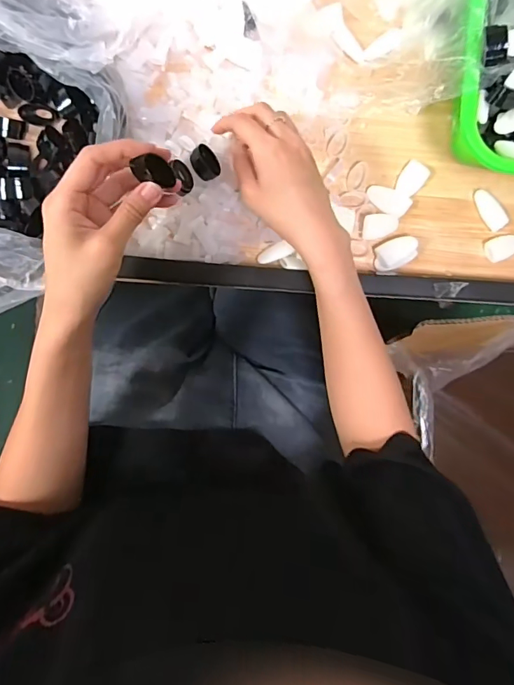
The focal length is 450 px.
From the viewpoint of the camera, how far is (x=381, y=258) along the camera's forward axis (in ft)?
1.49

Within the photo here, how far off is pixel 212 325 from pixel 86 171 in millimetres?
305

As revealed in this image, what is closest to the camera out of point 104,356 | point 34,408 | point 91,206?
point 91,206

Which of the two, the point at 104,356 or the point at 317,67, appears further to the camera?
the point at 104,356

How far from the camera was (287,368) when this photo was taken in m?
0.53

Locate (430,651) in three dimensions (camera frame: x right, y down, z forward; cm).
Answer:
(11.3, 19.5, 34.7)

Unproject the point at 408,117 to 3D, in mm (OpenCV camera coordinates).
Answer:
(166, -249, 459)

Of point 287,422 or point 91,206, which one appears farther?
point 287,422

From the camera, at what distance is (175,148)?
1.318 feet

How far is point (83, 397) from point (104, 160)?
196mm

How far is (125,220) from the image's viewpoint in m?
0.30

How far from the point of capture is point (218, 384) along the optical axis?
50.4 cm

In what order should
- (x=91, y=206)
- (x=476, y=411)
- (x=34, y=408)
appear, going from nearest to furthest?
(x=91, y=206) < (x=34, y=408) < (x=476, y=411)

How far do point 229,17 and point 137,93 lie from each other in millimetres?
126

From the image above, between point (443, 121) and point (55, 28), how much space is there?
0.41m

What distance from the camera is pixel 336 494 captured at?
0.41 meters

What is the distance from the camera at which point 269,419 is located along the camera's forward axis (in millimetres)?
497

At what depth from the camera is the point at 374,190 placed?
45.7 centimetres

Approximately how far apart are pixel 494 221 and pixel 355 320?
0.725 feet

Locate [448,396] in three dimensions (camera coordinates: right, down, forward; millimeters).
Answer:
(345, 85, 867)

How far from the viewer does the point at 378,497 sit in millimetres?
399

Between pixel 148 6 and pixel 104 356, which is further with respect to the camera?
pixel 104 356

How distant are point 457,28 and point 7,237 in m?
0.46
